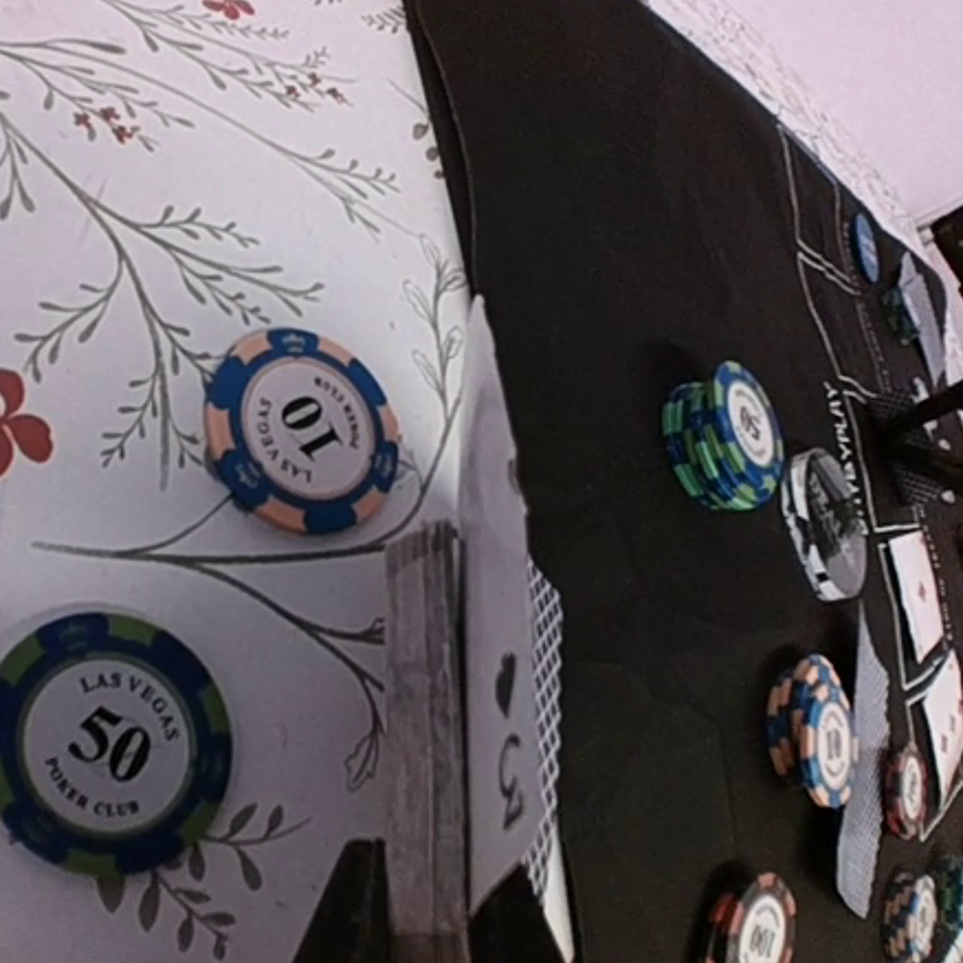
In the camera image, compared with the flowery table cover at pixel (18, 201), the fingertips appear lower.
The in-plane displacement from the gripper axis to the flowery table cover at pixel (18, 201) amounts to 2.9 inches left and 3.3 inches up.
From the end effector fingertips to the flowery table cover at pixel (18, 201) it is 5.0 inches.
